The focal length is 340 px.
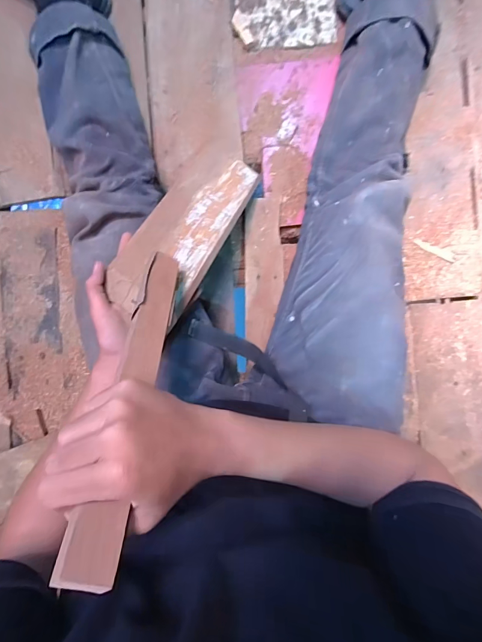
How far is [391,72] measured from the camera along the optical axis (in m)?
0.534

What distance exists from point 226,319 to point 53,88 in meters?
0.456

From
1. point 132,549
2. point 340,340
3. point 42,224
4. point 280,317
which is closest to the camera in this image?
point 132,549

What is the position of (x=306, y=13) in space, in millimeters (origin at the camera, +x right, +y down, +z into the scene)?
(115, -546, 643)

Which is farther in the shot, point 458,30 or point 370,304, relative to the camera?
point 458,30

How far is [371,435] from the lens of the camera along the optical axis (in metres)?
0.318

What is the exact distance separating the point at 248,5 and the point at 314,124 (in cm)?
23.8

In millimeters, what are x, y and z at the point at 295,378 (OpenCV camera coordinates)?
(67, 75, 429)

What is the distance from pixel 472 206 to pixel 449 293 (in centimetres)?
15.9

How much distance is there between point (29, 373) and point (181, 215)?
41.7 cm

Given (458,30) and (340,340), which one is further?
(458,30)

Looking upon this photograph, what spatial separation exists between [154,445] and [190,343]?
24.2 centimetres

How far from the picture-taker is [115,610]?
233 millimetres

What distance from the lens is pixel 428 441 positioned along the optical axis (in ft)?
2.045

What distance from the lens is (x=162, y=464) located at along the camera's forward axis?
0.704 ft

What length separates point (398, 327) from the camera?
449 mm

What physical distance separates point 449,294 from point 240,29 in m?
0.597

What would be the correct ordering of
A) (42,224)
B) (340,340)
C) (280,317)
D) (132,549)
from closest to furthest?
(132,549)
(340,340)
(280,317)
(42,224)

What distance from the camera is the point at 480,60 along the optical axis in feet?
2.141

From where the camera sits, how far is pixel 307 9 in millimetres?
644

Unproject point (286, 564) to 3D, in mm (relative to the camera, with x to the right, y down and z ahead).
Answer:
(37, 201, 271)

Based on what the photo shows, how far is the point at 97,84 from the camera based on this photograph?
52.8 centimetres

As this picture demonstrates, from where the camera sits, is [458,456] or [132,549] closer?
[132,549]
